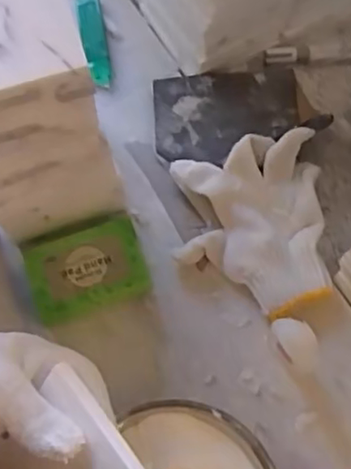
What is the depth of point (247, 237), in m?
0.502
